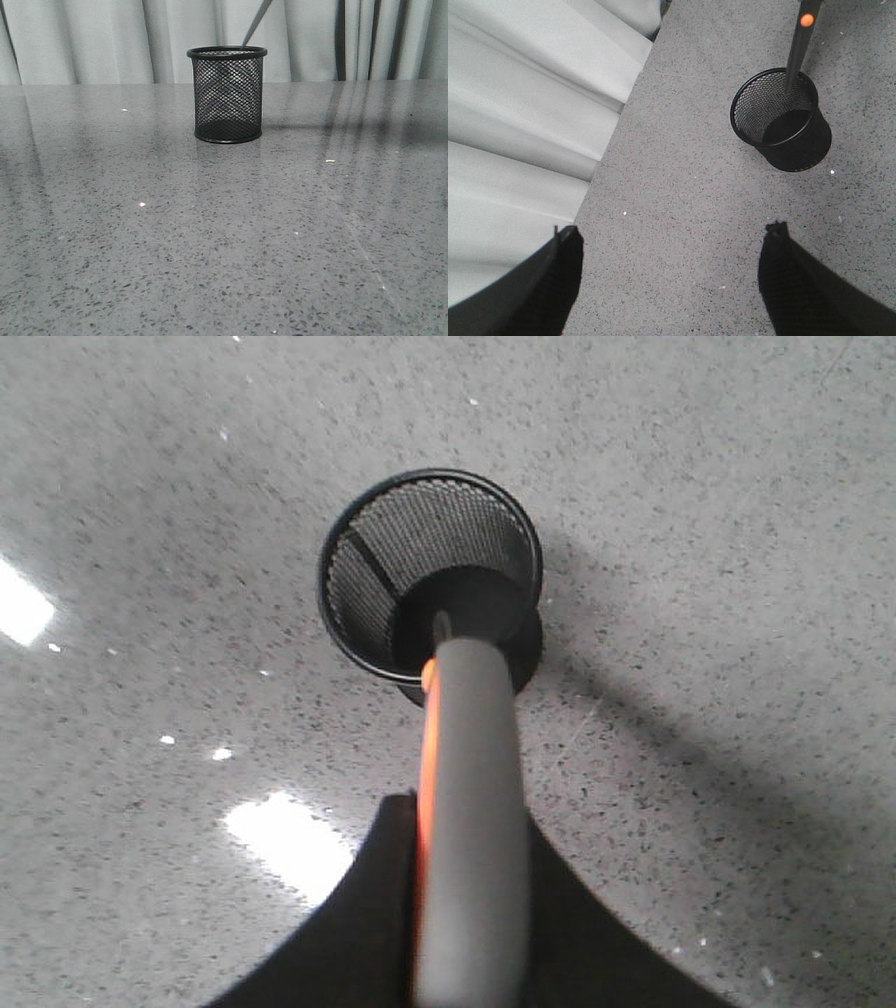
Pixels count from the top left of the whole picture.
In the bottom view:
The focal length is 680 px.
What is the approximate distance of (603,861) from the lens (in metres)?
0.318

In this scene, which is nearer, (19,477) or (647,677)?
(647,677)

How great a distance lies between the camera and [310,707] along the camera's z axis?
0.359 m

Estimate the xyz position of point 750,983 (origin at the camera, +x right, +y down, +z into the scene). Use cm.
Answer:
(12.7, 14.0, 29.6)

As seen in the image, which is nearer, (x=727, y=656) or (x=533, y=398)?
(x=727, y=656)

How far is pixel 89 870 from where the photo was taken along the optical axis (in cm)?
35.4

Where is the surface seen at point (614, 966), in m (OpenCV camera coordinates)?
(0.015, 0.030, 0.066)

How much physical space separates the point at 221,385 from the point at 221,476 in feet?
0.206

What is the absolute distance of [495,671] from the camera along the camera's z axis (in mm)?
89

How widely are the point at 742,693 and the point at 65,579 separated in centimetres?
37.6

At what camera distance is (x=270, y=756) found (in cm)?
35.6

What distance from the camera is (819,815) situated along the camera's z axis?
0.310 meters

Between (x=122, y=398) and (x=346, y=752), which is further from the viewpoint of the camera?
(x=122, y=398)

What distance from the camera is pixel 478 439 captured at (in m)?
0.387

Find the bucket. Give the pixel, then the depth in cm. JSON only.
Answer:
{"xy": [427, 566], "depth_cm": 35.4}

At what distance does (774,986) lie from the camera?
11.60 inches

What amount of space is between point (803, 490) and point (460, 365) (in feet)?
0.653

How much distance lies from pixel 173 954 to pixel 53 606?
0.683 feet
